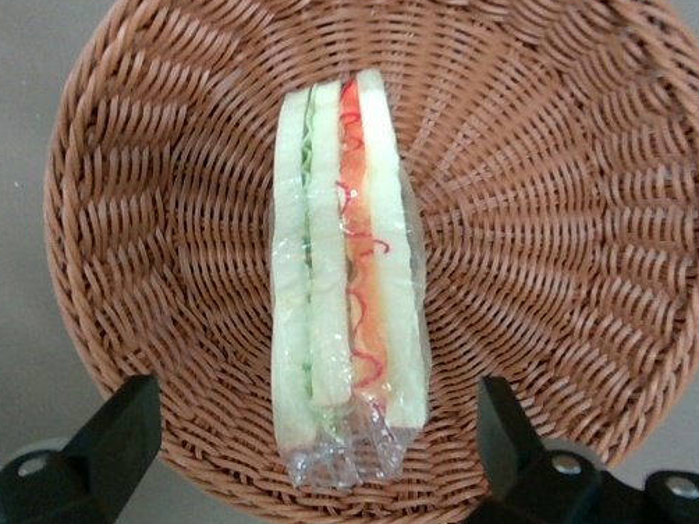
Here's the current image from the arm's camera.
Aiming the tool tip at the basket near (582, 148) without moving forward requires 11.8 cm right and 6.6 cm up.
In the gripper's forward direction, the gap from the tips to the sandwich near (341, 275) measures 2.9 cm.
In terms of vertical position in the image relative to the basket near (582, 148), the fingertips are further down.
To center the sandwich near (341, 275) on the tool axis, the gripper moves 0.5 cm right and 2.6 cm up.
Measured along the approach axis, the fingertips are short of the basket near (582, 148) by 10.7 cm.
